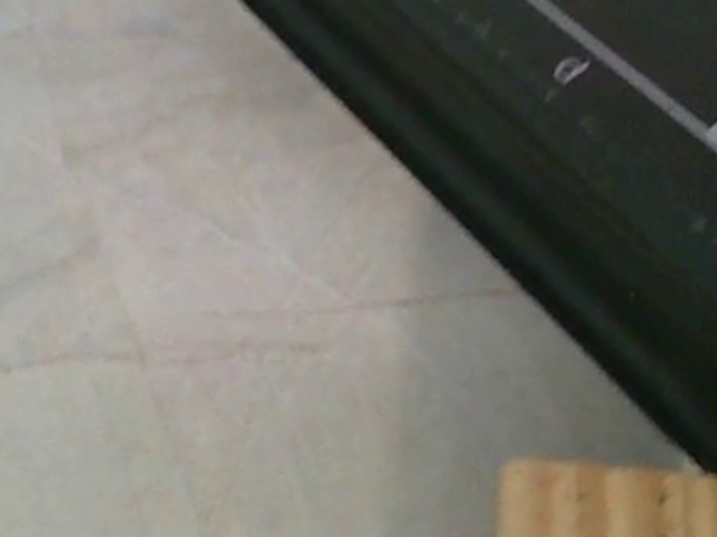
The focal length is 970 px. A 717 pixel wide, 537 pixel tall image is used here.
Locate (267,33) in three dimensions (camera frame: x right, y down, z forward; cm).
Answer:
(-1.9, -4.9, 19.8)

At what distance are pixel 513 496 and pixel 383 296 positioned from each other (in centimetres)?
4.4

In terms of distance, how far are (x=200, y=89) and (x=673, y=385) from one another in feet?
0.345

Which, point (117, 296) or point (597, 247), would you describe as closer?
point (597, 247)

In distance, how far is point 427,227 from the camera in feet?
0.566

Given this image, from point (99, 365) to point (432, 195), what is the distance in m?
0.065

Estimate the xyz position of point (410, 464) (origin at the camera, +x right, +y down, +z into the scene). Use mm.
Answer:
(8, 30, 153)

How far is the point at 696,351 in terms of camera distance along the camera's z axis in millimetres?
139

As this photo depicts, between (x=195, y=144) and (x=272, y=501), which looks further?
(x=195, y=144)

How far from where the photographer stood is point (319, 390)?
0.522 feet

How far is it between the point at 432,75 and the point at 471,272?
0.113 feet

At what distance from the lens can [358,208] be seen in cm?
17.6

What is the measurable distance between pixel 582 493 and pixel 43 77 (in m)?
0.134

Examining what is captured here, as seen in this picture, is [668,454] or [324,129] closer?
[668,454]

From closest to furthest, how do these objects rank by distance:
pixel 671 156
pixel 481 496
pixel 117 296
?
pixel 671 156, pixel 481 496, pixel 117 296

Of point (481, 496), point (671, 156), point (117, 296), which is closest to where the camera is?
point (671, 156)

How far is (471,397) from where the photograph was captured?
157 millimetres

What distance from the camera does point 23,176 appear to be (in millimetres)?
185

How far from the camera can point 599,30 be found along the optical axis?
0.138m

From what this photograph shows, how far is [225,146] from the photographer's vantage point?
185mm

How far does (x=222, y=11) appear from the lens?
0.665 feet

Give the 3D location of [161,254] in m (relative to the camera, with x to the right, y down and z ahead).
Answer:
(-0.035, -0.003, 0.174)
